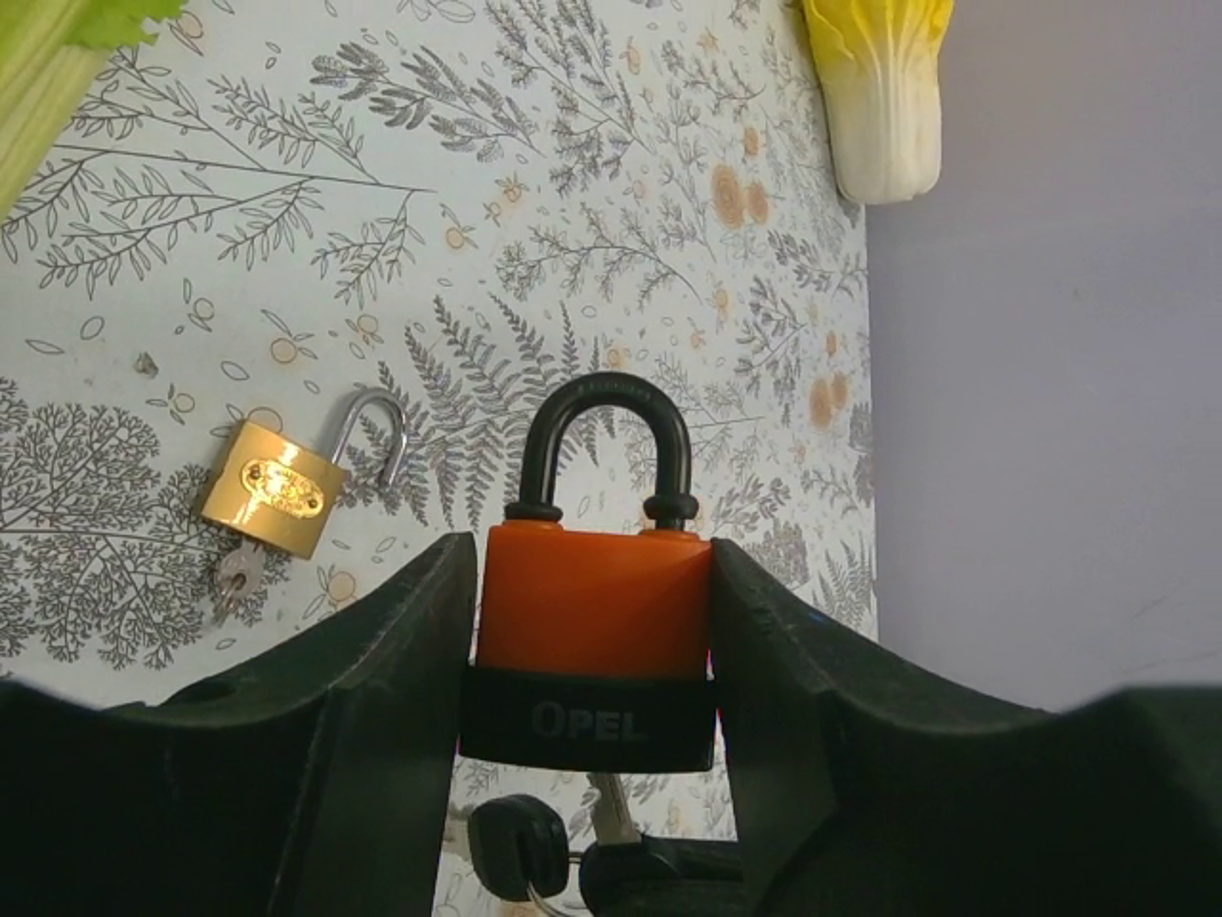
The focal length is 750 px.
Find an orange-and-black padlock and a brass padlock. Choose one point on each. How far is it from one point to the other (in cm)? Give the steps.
Orange-and-black padlock: pixel (587, 679), depth ≈ 12.6 cm
Brass padlock: pixel (273, 491), depth ≈ 22.2 cm
Gap across the image ≈ 9.8 cm
Depth gap = 22.2 - 12.6 = 9.6 cm
Distance = sqrt(gap across the image^2 + depth gap^2) = sqrt(9.8^2 + 9.6^2) = 13.7 cm
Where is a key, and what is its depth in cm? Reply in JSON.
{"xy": [613, 820], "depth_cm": 15.5}
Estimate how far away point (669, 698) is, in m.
0.128
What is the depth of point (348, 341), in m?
0.255
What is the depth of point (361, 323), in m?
0.260
